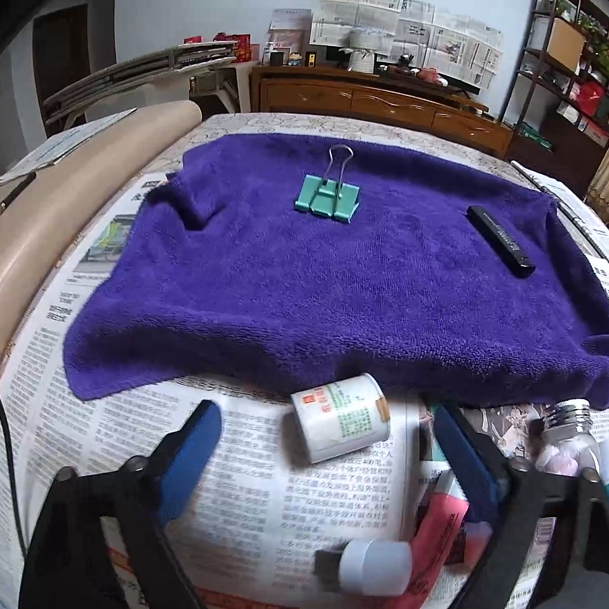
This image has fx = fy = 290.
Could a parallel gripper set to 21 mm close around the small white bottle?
no
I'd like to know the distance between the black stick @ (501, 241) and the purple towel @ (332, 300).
153 mm
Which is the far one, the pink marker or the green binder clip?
the green binder clip
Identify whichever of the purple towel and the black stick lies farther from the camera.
the black stick
